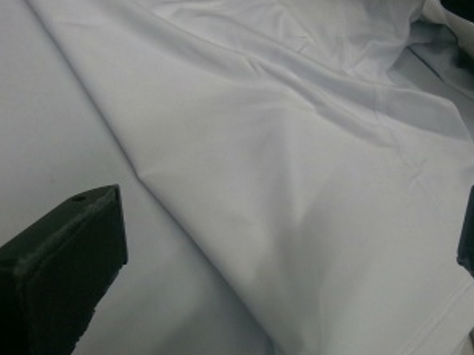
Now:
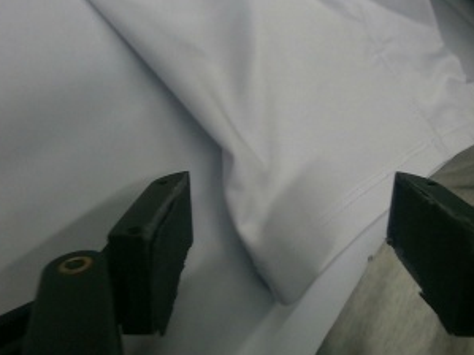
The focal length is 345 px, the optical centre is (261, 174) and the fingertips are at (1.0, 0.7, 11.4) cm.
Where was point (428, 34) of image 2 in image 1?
[464, 148]
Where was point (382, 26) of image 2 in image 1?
[417, 148]
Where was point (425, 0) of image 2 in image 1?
[456, 116]
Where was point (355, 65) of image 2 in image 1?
[394, 198]
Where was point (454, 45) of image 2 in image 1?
out of view
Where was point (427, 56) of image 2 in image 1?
[464, 172]
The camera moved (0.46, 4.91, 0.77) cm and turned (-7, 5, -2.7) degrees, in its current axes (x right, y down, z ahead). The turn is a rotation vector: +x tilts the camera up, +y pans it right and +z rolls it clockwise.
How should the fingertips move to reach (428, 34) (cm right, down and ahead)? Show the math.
Match in image 1: (464, 148)
Lens distortion: small
With the camera's turn undone = (464, 148) rotated by (7, -5, 2.7) degrees = (430, 116)
Disparity in y = 116 - 34 = 82 px
Pixels from centre = 116 - 174 = -58 px
Depth = (focal length * move down - pixels from centre * move ahead) / disparity = (345 * 4.91 - (-58) * 0.77) / 82 = (1693.95 - (-44.66)) / 82 = 1738.61 / 82 = 21.2 cm
Right of the camera ~ 10.3 cm
Down from the camera ~ -8.7 cm
From the fingertips = (right, down, depth) - fingertips = (10.3, -8.7, 21.2) - (1.0, 0.7, 11.4) = (9.3, -9.4, 9.8) cm
Between the fingers? no
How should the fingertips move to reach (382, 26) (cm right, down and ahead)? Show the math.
Match in image 1: (417, 148)
Lens distortion: small
With the camera's turn undone = (417, 148) rotated by (7, -5, 2.7) degrees = (386, 113)
Disparity in y = 113 - 26 = 87 px
Pixels from centre = 113 - 174 = -61 px
Depth = (focal length * move down - pixels from centre * move ahead) / disparity = (345 * 4.91 - (-61) * 0.77) / 87 = (1693.95 - (-46.97)) / 87 = 1740.92 / 87 = 20.0 cm
Right of the camera = (x - centre x) * depth / focal length = (382 - 261) * 20.0 / 345 = 7.0 cm
Down from the camera = (y - centre y) * depth / focal length = (26 - 174) * 20.0 / 345 = -8.6 cm
From the fingertips = (right, down, depth) - fingertips = (7.0, -8.6, 20.0) - (1.0, 0.7, 11.4) = (6.0, -9.3, 8.6) cm
Between the fingers? no
